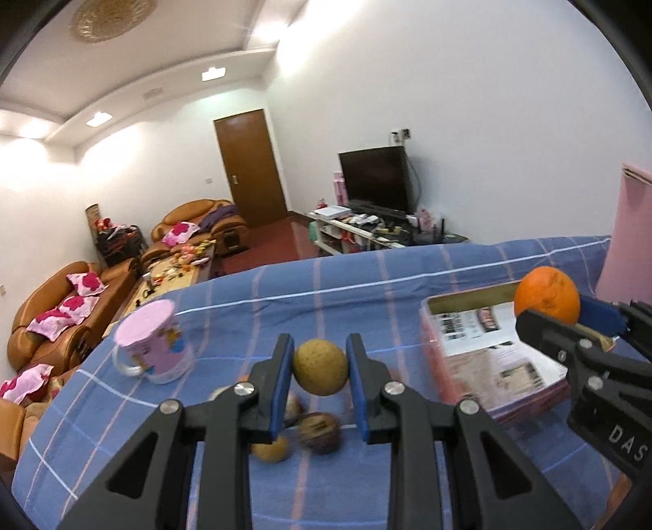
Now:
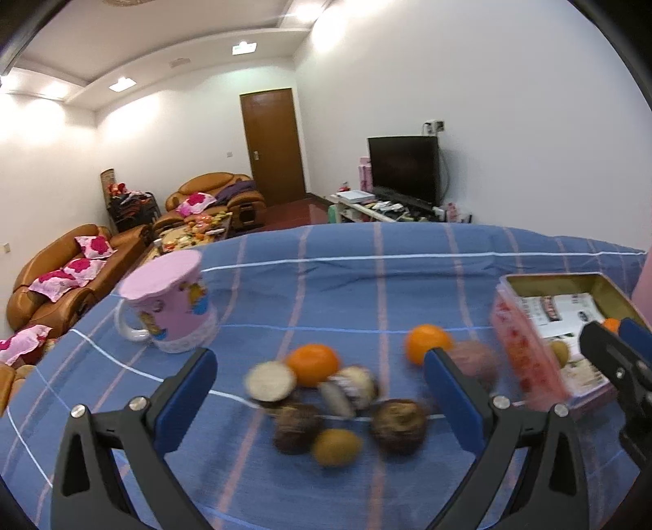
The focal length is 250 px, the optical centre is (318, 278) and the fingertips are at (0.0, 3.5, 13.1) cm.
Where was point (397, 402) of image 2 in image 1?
[312, 415]
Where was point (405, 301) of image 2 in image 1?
[341, 328]
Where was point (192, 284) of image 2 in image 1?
[168, 329]
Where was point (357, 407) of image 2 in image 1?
[285, 419]
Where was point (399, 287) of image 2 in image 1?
[336, 316]
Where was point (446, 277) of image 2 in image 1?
[378, 302]
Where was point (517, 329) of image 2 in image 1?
[432, 350]
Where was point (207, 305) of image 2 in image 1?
[183, 344]
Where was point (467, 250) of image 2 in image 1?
[398, 276]
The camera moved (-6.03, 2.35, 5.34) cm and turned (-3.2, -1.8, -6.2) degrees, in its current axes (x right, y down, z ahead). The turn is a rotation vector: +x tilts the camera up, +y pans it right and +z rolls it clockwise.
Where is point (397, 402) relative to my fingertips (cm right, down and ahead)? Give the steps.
Match in image 1: (312, 415)
Lens distortion: too large to triangulate
Estimated depth ≈ 14.1 cm
Right of the camera ≈ 5.1 cm
Down from the camera ≈ 7.9 cm
From the fingertips = (right, down, depth) − fingertips = (5.1, 7.9, 14.1) − (0.0, 3.5, 13.1) = (5.1, 4.4, 1.0) cm
Between the fingers? no
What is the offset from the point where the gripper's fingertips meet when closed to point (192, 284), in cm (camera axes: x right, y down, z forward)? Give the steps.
Match in image 1: (168, 329)
Lens distortion: too large to triangulate
Estimated depth ≈ 22.4 cm
Right of the camera ≈ -12.4 cm
Down from the camera ≈ 0.5 cm
From the fingertips = (right, down, depth) − fingertips = (-12.4, 0.5, 22.4) − (0.0, 3.5, 13.1) = (-12.4, -3.0, 9.3) cm
Between the fingers? no
